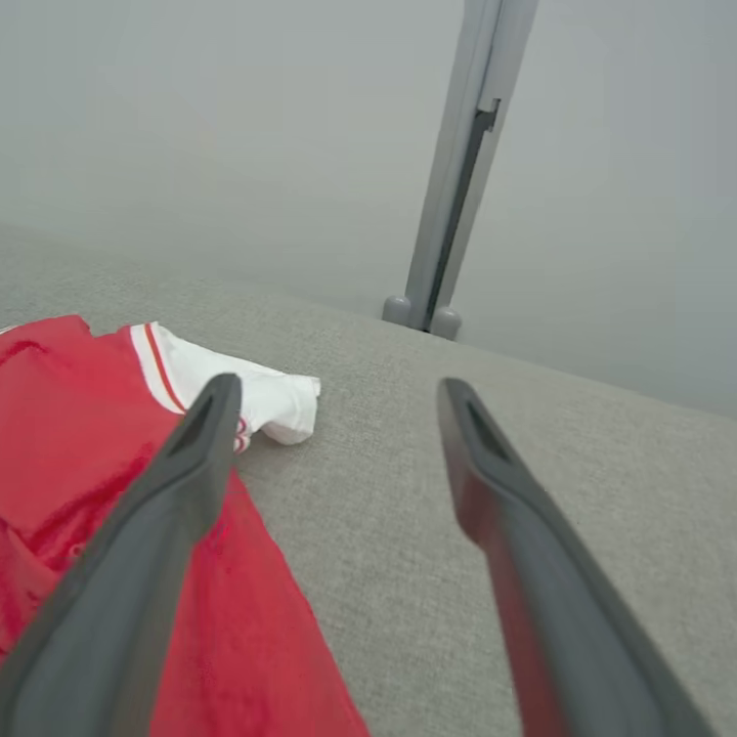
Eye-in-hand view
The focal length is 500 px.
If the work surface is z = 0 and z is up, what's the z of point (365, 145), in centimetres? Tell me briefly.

Its height is 7.8 centimeters.

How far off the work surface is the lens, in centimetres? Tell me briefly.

The camera is at 19.5 centimeters.

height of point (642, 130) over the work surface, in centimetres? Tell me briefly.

It's 15.2 centimeters up.

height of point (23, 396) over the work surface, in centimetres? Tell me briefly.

It's 3.5 centimeters up.

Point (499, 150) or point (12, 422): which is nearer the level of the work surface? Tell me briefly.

Point (12, 422) is lower.

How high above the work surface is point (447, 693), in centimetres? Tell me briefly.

Its height is 0.0 centimeters.

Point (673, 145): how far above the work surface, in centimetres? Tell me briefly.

Its height is 14.4 centimeters.

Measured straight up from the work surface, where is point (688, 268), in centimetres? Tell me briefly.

Its height is 2.7 centimeters.

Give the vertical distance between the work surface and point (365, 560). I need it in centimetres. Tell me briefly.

Its height is 0.0 centimeters.

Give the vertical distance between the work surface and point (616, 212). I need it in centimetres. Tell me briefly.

It's 6.8 centimeters up.

